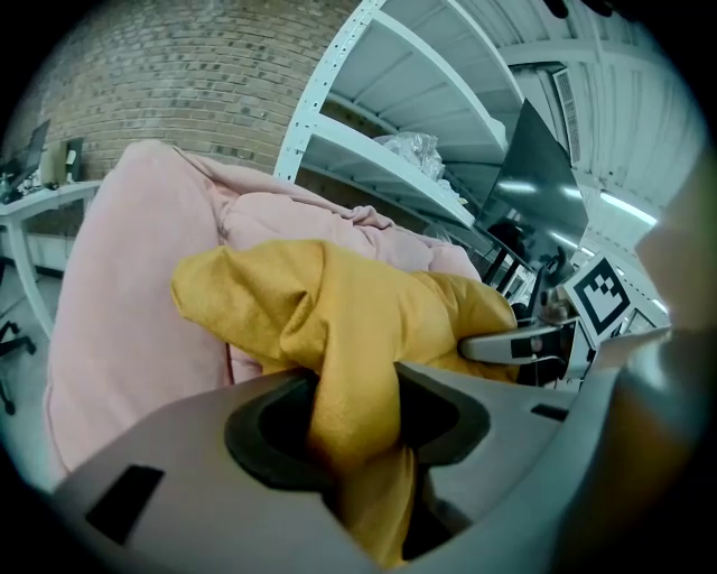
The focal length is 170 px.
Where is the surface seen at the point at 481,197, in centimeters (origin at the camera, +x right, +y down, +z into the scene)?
(118.9, -81.2, 129.4)

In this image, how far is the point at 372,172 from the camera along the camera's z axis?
59.6 cm

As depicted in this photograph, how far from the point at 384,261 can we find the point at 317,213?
0.412 ft

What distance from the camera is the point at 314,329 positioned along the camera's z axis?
74 mm

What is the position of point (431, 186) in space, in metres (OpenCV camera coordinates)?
(0.248, -0.317, 0.485)

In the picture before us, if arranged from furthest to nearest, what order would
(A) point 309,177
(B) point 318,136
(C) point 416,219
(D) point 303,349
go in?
(C) point 416,219 → (A) point 309,177 → (B) point 318,136 → (D) point 303,349

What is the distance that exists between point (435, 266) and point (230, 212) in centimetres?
38.4

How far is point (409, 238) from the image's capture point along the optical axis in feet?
1.062

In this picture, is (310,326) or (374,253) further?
(374,253)

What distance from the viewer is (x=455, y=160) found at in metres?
0.924

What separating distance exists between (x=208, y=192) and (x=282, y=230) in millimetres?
95

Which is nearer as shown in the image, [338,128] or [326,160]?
[338,128]

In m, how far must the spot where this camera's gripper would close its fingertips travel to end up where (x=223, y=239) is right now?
0.187

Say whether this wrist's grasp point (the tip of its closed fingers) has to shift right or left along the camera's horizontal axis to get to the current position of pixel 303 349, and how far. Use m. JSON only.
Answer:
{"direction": "left", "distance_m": 0.032}

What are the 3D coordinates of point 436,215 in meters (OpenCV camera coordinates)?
(0.587, -0.494, 1.125)

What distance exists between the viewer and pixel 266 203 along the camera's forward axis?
17.5 centimetres

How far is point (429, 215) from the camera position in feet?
4.013

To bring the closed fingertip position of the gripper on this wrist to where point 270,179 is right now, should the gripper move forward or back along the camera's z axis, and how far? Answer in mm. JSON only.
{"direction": "forward", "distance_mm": 69}

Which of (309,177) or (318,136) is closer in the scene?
(318,136)

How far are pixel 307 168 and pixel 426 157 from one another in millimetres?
660

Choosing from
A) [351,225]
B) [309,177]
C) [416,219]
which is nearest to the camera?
[351,225]

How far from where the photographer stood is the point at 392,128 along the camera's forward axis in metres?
0.808

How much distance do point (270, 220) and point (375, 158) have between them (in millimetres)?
356

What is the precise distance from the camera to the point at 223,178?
0.142 meters

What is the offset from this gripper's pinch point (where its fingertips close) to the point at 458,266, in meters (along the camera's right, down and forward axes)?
(0.232, -0.093, 0.251)

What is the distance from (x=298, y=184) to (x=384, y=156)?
0.673m

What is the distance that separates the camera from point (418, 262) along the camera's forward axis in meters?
0.328
